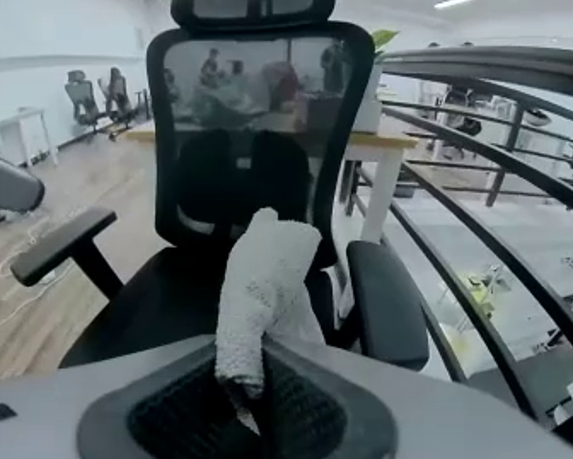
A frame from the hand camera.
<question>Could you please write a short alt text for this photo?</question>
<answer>A gripper holds a pale, textured cloth in front of an office chair in a bright workspace.</answer>
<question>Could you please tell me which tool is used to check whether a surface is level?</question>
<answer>A spirit level.</answer>
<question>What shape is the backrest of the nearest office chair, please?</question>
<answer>Roughly rectangular with rounded corners.</answer>
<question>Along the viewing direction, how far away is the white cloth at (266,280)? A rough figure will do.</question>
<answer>114 millimetres</answer>
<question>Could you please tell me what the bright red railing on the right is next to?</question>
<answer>The railing is black, beside the office chair.</answer>
